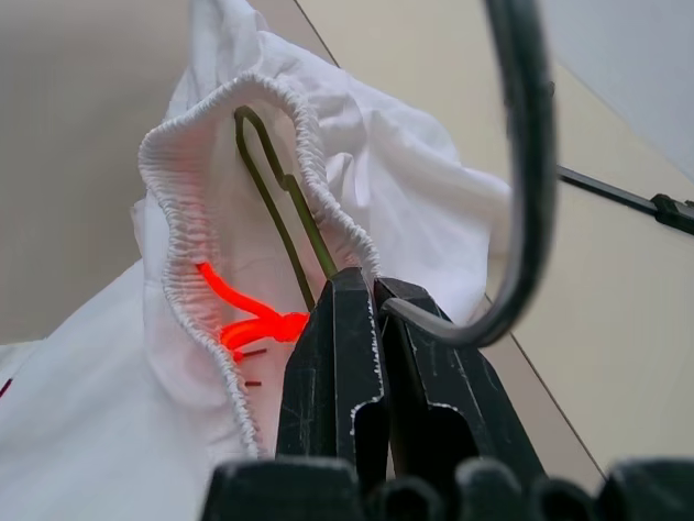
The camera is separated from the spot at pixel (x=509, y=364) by 0.268 metres.
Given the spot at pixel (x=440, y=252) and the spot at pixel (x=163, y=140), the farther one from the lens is the spot at pixel (x=440, y=252).
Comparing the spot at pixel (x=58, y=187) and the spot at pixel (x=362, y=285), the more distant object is the spot at pixel (x=58, y=187).
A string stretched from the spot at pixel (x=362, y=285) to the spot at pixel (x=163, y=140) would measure 0.075 metres.
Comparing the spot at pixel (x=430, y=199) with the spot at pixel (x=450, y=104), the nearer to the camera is the spot at pixel (x=430, y=199).
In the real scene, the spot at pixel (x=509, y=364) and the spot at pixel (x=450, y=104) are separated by 0.321 metres, point to point.
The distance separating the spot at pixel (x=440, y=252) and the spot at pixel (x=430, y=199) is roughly 0.036 metres.
